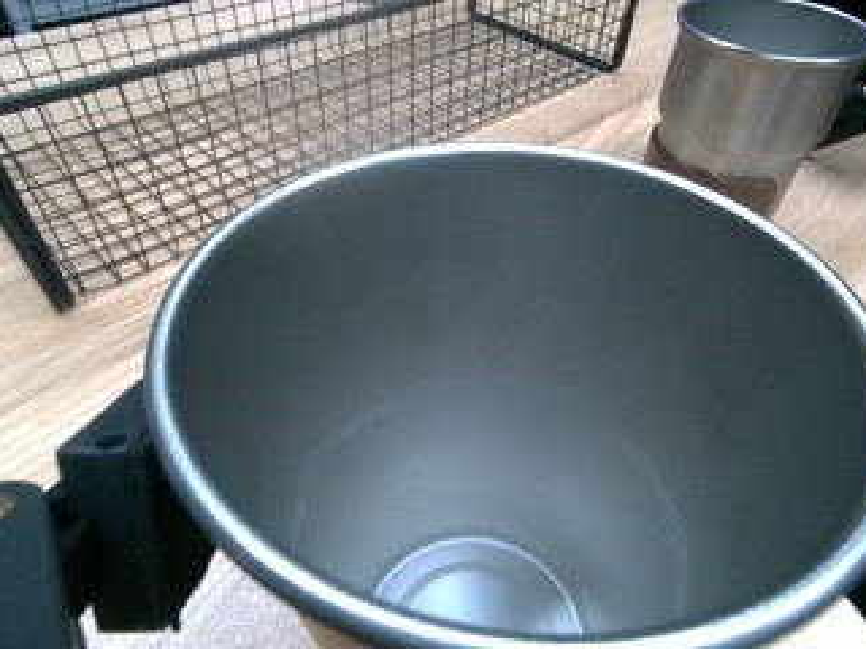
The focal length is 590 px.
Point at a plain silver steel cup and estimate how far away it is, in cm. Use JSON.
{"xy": [732, 101], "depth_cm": 23.1}
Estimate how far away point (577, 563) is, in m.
0.130
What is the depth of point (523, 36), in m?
0.444
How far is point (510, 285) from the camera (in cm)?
11.5
